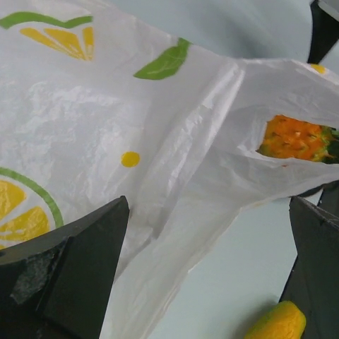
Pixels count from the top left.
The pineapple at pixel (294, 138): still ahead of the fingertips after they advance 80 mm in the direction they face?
Yes

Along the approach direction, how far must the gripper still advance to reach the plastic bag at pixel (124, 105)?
170 mm

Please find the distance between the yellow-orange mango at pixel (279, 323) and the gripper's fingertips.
289 mm

